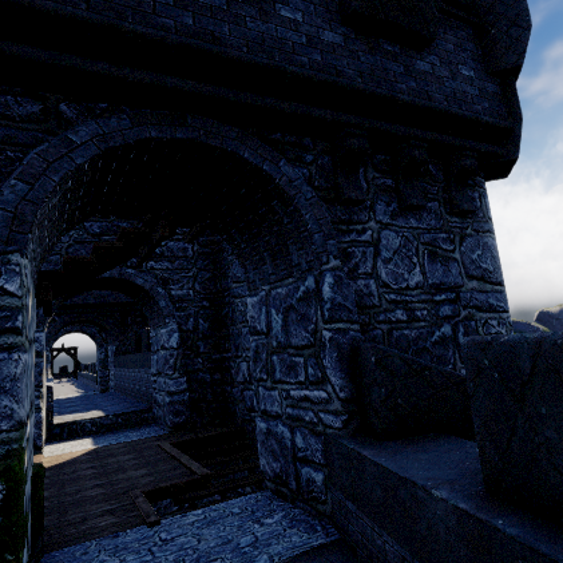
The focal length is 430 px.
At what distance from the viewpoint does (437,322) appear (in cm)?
558

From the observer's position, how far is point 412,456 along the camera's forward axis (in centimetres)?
350

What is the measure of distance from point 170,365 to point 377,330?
7811 mm

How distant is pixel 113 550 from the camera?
4.89 metres

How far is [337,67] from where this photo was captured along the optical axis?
16.0 ft

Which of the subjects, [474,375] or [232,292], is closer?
[474,375]

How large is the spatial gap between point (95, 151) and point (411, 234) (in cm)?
387

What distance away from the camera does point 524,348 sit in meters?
2.19

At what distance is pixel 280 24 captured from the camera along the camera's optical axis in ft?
15.1

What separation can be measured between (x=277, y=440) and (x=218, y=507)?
44.2 inches

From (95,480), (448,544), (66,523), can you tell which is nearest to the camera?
(448,544)

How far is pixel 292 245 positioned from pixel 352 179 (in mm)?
1095

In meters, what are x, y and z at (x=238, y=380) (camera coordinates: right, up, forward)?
(-1.09, -2.56, 11.47)

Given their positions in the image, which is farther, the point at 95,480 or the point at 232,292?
the point at 232,292

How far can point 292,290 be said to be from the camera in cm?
538

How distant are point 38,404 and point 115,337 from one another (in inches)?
496

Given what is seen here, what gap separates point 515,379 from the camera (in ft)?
7.46

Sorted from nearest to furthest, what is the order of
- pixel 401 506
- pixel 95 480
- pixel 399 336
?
1. pixel 401 506
2. pixel 399 336
3. pixel 95 480

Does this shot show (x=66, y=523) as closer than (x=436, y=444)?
No

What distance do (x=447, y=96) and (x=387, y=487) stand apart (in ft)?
16.5

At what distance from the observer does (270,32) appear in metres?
4.52

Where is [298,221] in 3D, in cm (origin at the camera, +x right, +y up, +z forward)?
(21, 71, 492)

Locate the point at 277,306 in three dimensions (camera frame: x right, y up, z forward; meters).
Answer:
(-0.04, -0.32, 5.76)
